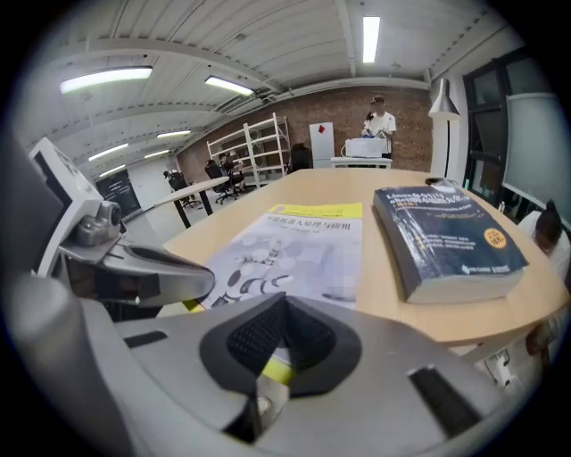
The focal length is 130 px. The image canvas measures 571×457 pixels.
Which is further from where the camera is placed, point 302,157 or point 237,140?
point 237,140

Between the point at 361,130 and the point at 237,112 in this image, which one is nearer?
the point at 361,130

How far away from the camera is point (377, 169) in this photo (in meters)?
0.713

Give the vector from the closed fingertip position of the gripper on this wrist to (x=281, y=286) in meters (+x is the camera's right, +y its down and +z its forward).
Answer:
(0.004, 0.010, 0.029)

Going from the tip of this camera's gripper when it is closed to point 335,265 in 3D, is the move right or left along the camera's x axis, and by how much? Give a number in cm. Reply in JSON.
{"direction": "right", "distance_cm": 6.4}

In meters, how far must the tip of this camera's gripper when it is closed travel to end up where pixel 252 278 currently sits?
0.048

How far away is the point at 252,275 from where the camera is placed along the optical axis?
14.9cm

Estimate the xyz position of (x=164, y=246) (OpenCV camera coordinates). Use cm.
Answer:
(-28.7, 4.7, 25.8)

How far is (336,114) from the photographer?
2634 mm

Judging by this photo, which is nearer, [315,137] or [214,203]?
[315,137]

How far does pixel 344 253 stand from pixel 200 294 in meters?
0.167

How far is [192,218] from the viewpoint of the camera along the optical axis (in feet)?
9.451

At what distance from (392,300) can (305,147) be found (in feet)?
12.528

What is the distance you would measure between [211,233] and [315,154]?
3.245 m

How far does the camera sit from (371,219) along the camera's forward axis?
0.231 m

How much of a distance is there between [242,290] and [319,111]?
4.126 meters

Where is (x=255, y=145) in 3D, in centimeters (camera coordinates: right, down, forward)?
(-92.1, -259.3, 385.2)

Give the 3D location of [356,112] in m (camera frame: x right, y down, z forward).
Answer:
(1.716, -2.760, 2.397)

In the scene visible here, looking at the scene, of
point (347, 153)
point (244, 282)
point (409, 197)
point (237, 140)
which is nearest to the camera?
point (244, 282)

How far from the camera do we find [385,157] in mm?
1579

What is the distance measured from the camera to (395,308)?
0.297 feet

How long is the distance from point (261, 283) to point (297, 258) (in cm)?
5.1

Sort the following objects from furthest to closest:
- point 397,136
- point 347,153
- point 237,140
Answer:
point 237,140
point 397,136
point 347,153

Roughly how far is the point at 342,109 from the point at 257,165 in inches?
118.73

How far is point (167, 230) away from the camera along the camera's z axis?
2422mm

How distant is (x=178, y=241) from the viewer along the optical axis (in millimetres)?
270
